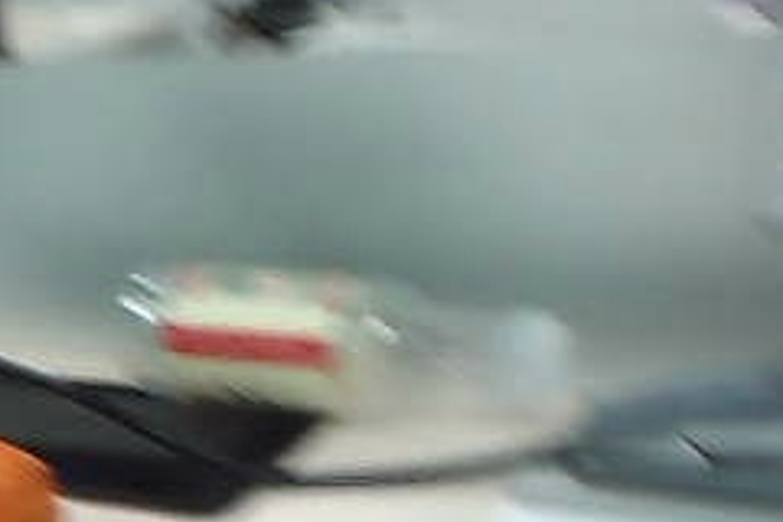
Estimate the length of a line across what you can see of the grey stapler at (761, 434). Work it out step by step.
Real size: about 5.0 cm
Endpoints: (754, 503), (769, 367)
Size in the image = sqrt((769 - 754)^2 + (503 - 367)^2) = 137 px
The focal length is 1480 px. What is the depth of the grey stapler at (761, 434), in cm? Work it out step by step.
Distance = focal length * real size / size in the image = 1480 * 5.0 / 137 = 54.0 cm
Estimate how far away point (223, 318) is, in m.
0.67
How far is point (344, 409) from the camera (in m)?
0.67
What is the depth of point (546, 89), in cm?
61.2
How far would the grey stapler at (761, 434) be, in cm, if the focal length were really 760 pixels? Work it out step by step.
Distance = focal length * real size / size in the image = 760 * 5.0 / 137 = 27.7 cm
